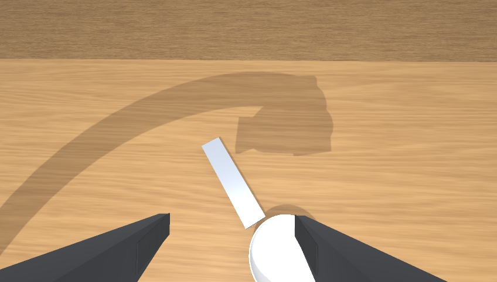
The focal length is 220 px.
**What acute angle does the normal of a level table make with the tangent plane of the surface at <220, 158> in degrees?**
90

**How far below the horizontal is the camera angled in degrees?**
62

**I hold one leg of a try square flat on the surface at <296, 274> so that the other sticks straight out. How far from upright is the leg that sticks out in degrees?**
0

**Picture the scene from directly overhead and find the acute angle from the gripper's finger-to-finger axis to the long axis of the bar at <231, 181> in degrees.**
59

